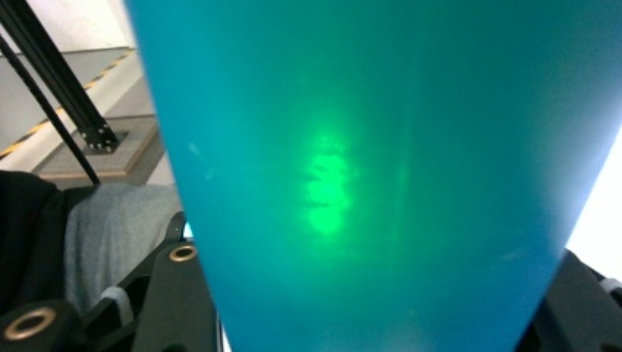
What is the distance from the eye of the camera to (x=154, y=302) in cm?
6.4

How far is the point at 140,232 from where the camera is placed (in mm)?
325

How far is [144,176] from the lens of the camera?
51.88 inches

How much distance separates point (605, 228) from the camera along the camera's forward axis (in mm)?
195

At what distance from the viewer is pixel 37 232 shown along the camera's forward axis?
0.958 feet

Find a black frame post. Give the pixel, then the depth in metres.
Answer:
(59, 96), 1.275 metres

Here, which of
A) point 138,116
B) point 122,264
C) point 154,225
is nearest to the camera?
point 122,264

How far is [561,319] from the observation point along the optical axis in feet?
0.204

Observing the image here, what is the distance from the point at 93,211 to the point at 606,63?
40.1 centimetres

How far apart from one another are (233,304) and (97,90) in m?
2.271

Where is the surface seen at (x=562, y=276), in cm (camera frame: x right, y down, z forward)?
(5.7, 2.3, 7.1)

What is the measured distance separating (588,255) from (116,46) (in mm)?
3467

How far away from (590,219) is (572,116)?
0.217 m

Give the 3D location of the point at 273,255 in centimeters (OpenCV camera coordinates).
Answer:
(-0.6, 1.3, 5.1)

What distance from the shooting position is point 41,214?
0.312 meters

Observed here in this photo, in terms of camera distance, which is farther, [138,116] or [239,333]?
[138,116]

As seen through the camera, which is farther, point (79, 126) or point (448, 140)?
point (79, 126)

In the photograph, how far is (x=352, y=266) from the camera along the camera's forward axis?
50 mm
